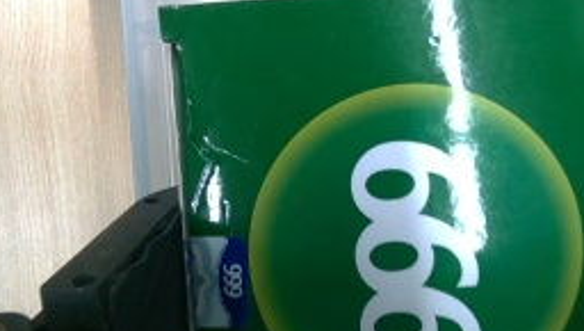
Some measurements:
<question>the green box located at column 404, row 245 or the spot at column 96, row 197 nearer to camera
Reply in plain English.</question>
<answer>In the comparison between the green box located at column 404, row 245 and the spot at column 96, row 197, the closer to the camera is the green box located at column 404, row 245.</answer>
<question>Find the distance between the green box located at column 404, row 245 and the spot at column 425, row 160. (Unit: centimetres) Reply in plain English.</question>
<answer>Going straight from the green box located at column 404, row 245 to the spot at column 425, row 160 covers 1.3 centimeters.</answer>
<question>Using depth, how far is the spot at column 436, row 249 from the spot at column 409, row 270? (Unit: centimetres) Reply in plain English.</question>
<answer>From the spot at column 436, row 249 to the spot at column 409, row 270 it is 0.5 centimeters.</answer>
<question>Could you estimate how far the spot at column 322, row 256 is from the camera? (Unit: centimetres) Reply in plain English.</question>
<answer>The spot at column 322, row 256 sits 7.6 centimeters from the camera.</answer>
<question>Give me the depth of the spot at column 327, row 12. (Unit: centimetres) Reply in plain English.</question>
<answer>The spot at column 327, row 12 has a depth from the camera of 7.4 centimeters.</answer>
